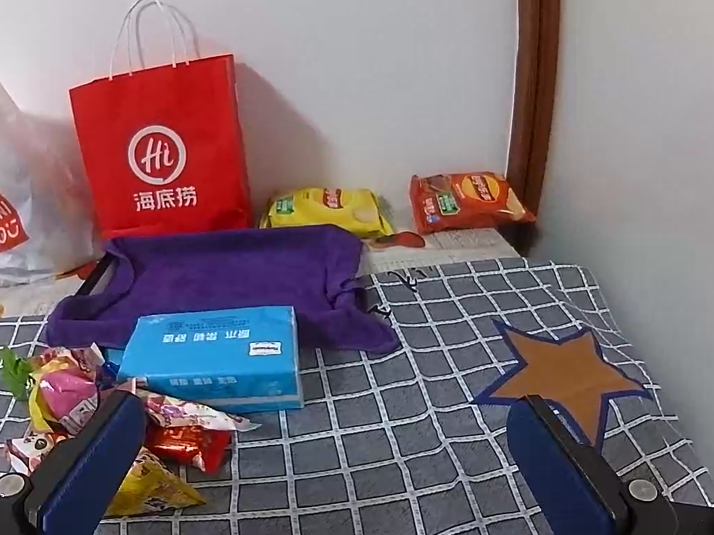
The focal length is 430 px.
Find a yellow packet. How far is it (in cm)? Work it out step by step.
Position in the image: (353, 209)
Opposite edges: (267, 210), (382, 213)
Span in the image = √((382 − 267)² + (213 − 210)²) = 115 px
True span ≈ 16.9 cm
Distance = focal length × true span / span in the image = 430 × 16.9 / 115 = 63.2 cm
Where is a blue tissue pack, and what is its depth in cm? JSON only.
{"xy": [234, 359], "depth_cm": 33.6}
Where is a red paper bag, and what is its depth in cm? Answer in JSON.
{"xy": [161, 143], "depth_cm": 52.4}
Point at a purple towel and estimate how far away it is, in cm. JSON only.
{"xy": [303, 268], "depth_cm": 54.6}
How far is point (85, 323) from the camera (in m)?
0.41
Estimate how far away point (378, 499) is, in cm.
27.6
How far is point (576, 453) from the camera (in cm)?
7.4
